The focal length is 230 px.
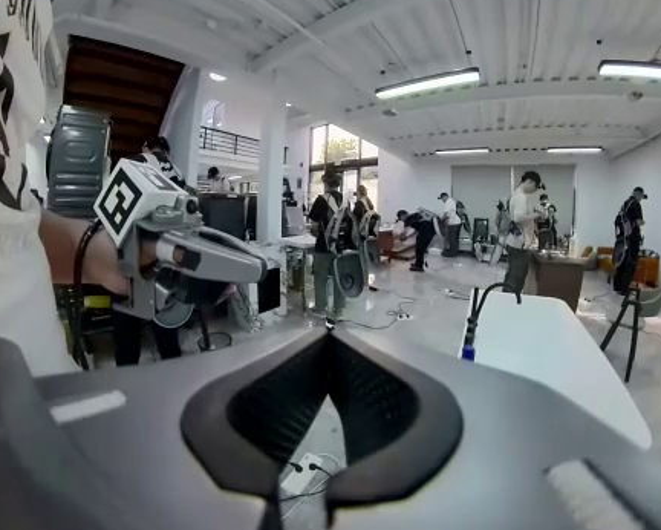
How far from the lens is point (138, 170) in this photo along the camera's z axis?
18.4cm

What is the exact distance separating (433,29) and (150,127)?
363.7 centimetres

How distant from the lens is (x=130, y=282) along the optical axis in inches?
8.08

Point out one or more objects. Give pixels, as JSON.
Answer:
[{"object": "blue bottle", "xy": [467, 351]}]

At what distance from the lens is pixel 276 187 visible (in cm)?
267.6

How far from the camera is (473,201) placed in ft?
16.511

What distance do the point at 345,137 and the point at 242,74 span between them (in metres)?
3.795

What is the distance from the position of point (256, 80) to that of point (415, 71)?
201.4 cm

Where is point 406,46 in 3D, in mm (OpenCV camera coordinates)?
(826, -2258, 1665)

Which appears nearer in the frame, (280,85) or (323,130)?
(280,85)

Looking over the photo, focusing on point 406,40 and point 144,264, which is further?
point 406,40

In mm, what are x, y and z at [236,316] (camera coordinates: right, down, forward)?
(-983, 564, 2371)

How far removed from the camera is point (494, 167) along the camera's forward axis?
178.16 inches

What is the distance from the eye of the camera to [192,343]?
1.894 m

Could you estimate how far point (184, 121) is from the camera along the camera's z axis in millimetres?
2039

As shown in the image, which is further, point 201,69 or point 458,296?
point 458,296

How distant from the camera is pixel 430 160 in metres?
4.879

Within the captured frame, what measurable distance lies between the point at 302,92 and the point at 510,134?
14.253 feet
